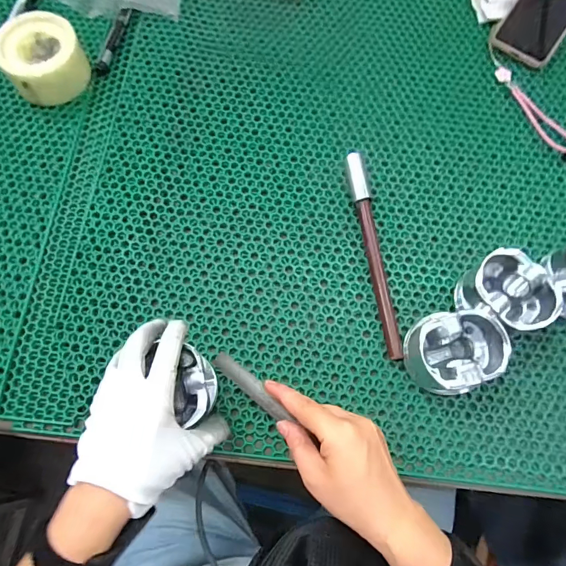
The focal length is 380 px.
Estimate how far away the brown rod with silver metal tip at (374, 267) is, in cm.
43.4
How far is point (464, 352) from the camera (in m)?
0.363
